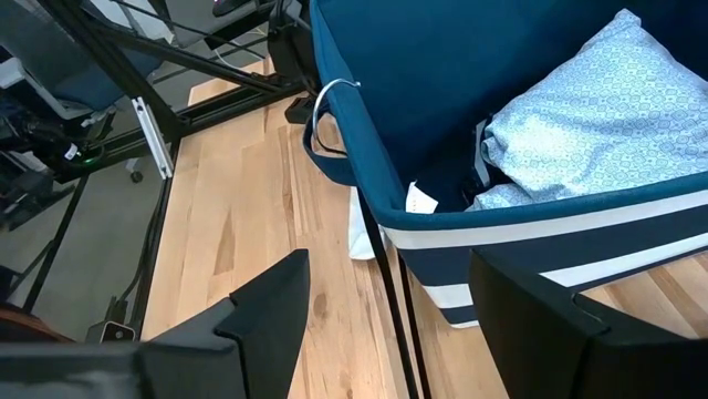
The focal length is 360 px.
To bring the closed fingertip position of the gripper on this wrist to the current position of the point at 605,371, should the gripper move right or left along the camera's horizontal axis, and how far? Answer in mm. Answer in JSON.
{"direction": "right", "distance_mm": 27}

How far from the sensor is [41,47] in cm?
178.9

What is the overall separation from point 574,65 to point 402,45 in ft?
0.59

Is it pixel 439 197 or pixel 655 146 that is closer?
pixel 655 146

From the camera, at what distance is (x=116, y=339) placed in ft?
1.44

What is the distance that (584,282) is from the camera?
274 mm

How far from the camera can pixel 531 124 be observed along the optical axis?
0.35m

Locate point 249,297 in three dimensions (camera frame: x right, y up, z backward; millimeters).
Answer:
(-23, -19, -72)

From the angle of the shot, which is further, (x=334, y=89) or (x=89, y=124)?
(x=89, y=124)

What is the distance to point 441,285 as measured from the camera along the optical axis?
0.23 m

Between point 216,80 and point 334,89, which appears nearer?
point 334,89

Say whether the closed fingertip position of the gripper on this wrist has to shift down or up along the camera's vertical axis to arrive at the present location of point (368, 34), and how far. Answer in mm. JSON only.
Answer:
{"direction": "up", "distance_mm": 183}

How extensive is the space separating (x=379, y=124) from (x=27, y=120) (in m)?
0.70

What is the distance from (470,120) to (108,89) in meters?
2.22

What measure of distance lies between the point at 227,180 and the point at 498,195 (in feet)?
1.51

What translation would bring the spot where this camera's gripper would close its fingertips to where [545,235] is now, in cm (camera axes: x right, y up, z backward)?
(7.5, 0.3, -5.6)

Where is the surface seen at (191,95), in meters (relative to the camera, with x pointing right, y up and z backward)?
(-0.397, 0.245, -0.832)

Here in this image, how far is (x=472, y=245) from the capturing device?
0.17 metres

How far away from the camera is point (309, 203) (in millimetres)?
530

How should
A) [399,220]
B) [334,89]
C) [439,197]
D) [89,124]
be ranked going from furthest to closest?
1. [89,124]
2. [439,197]
3. [334,89]
4. [399,220]

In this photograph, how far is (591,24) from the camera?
39.3 centimetres

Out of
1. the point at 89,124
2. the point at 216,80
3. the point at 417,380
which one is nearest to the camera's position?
the point at 417,380

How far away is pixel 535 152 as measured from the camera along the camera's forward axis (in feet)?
1.08

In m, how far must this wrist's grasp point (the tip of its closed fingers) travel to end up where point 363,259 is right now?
0.34

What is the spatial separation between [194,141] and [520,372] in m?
0.77

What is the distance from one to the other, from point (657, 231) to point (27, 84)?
8.154 ft

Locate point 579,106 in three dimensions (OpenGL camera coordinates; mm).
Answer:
(209, 90, -341)
